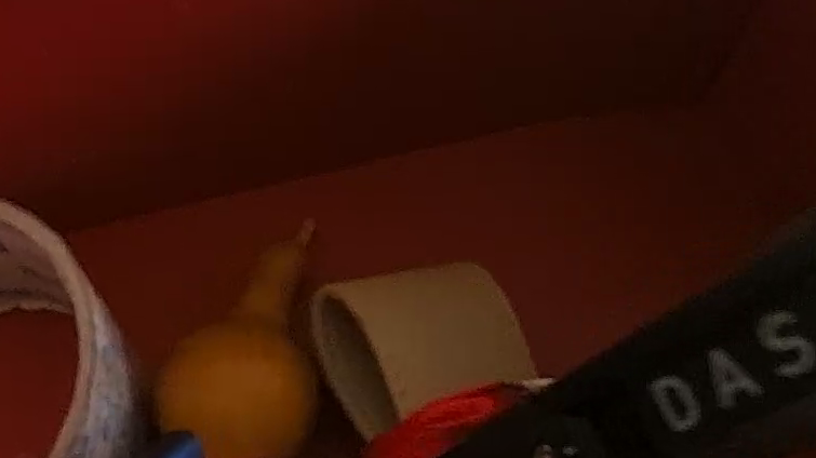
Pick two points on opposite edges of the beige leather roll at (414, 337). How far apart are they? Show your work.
Physical span ≈ 4.7 cm
Endpoints: (322, 371), (510, 303)
Apparent span = √((510 − 322)² + (371 − 303)²) = 200 px
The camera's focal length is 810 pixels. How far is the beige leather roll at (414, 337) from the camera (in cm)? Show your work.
Depth = focal length × physical span / apparent span = 810 × 4.7 / 200 = 19.0 cm
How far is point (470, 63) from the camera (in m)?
0.214
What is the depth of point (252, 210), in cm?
23.3
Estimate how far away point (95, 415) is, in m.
0.151
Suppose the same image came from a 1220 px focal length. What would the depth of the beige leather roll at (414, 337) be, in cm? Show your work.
Depth = focal length × physical span / apparent span = 1220 × 4.7 / 200 = 28.7 cm
